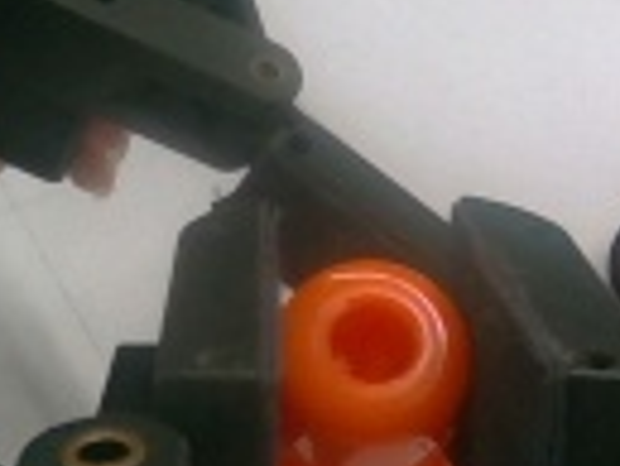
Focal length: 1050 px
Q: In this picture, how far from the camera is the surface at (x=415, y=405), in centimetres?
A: Its depth is about 9.0 centimetres.
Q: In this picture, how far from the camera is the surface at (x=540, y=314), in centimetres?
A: Its depth is about 8.3 centimetres.
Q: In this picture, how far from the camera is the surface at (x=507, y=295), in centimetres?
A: Its depth is about 8.6 centimetres.
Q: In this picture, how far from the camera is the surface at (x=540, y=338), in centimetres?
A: Its depth is about 8.0 centimetres.
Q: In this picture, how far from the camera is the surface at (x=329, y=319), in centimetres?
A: Its depth is about 9.1 centimetres.
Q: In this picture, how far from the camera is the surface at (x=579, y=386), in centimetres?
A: Its depth is about 7.5 centimetres.
